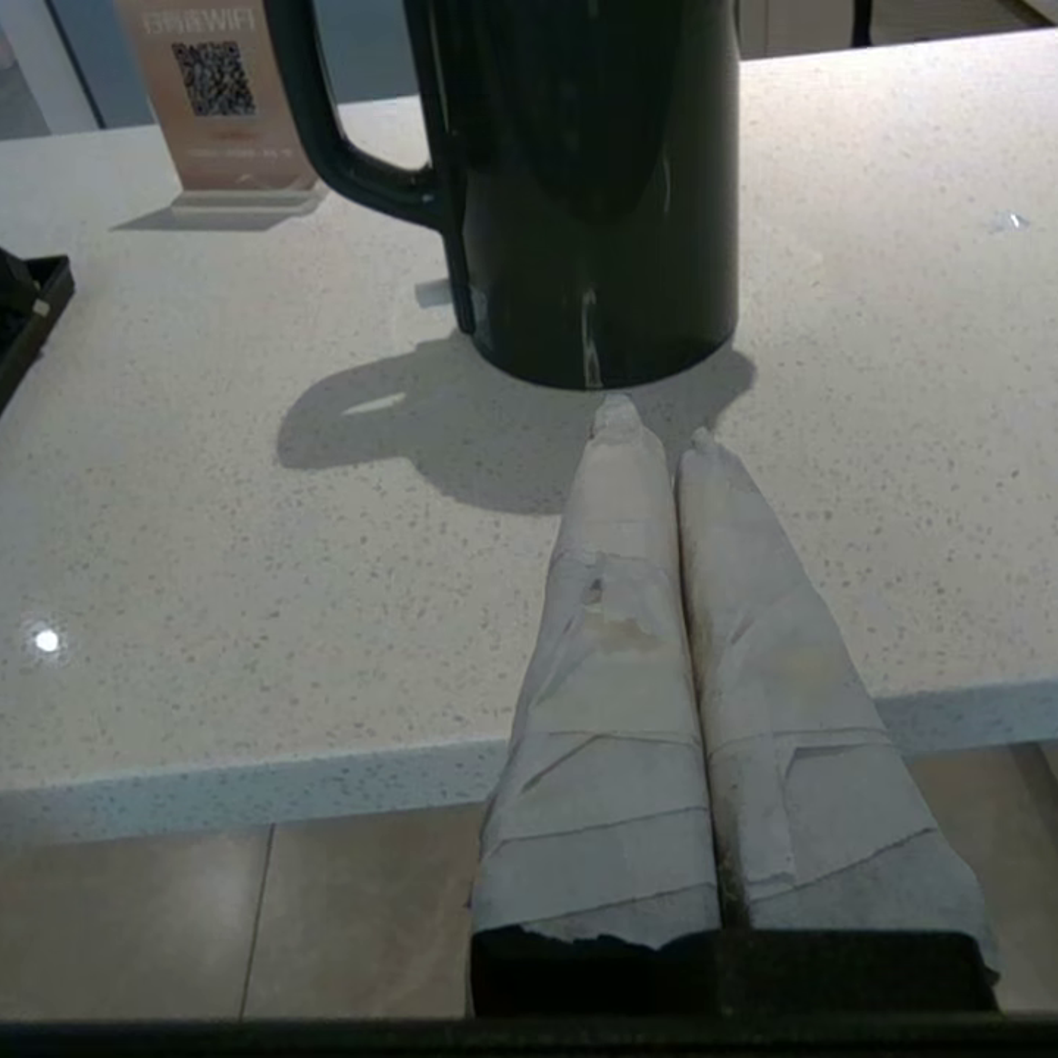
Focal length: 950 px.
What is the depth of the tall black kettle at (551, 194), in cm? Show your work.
Actual size ≈ 17.1 cm
Edges: (344, 194), (736, 194)
Apparent size = 736 - 344 = 392 px
Depth = focal length · actual size / apparent size = 950 · 17.1 / 392 = 41.4 cm
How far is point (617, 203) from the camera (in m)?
0.387
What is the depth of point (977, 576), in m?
0.353
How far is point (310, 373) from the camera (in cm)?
47.2
